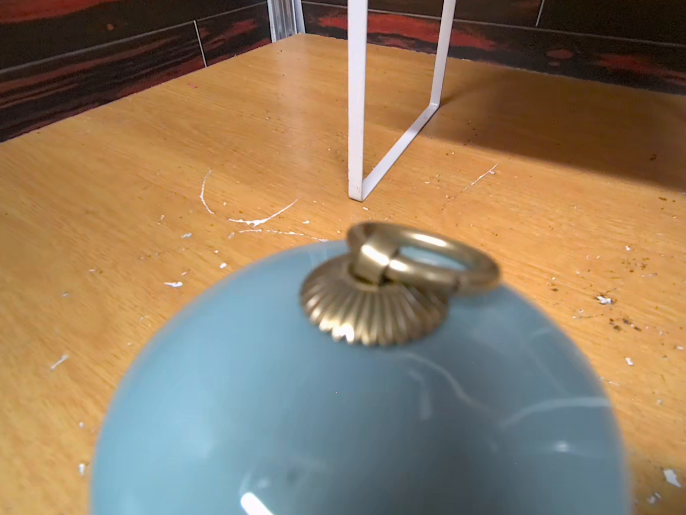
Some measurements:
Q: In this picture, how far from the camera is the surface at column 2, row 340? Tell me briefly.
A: That's 19.4 cm.
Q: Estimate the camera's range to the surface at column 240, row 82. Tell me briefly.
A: The depth is 47.7 cm.
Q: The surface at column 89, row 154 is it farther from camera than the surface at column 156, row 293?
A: yes
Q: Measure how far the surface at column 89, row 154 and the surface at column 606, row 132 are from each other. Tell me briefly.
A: roughly 52.8 cm
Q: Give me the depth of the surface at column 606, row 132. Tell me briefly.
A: 35.1 cm or so.
